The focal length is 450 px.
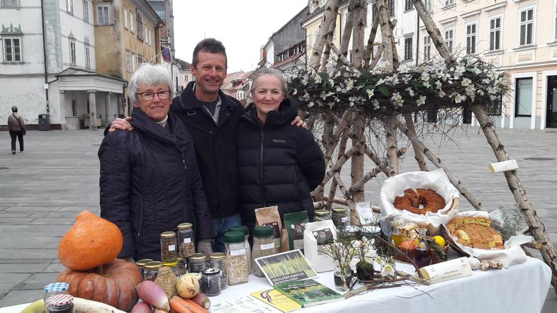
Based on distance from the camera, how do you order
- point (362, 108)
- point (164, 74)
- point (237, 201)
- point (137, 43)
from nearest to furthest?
point (164, 74), point (237, 201), point (362, 108), point (137, 43)

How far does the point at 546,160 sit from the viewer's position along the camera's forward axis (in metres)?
11.6

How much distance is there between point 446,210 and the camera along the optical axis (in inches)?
109

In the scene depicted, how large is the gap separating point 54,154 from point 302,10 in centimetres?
3967

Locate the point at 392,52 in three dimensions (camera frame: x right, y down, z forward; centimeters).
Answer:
(93, -85, 366)

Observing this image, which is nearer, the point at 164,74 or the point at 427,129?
the point at 164,74

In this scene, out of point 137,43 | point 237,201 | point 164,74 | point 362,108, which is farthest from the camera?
point 137,43

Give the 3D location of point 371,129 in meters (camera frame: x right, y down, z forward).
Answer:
(0.79, -0.23, 3.82)

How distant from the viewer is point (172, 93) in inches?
96.1

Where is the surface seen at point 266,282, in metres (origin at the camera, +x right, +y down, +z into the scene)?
(-0.06, 0.62, 2.21)

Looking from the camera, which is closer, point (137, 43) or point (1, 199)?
point (1, 199)

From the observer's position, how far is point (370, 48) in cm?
434

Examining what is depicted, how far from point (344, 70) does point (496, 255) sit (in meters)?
1.69

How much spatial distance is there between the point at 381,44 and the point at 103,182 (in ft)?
9.01

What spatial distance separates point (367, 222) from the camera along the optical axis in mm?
2779

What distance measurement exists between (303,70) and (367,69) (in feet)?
1.73

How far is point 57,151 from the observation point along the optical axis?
15.4 metres

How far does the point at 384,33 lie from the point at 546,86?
2093 centimetres

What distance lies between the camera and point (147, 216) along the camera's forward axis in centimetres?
229

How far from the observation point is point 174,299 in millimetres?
1821

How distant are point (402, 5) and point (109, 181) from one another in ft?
99.0

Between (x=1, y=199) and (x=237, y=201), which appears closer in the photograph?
(x=237, y=201)

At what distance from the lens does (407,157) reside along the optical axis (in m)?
13.5
